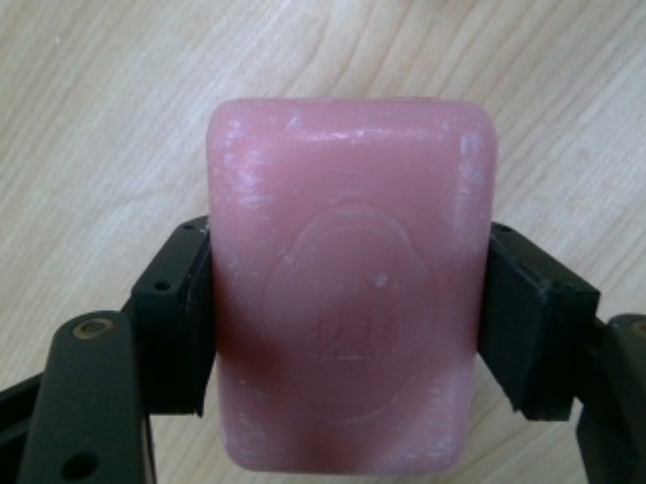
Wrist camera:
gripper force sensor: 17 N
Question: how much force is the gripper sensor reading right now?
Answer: the gripper force sensor reads 17 N.

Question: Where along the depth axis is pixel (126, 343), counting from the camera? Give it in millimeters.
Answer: 62 mm

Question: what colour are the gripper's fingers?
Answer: the gripper's fingers are black.

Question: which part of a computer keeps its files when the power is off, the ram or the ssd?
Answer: the ssd

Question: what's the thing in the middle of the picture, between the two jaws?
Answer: a bar of soap

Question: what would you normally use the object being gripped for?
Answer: washing your hands or body

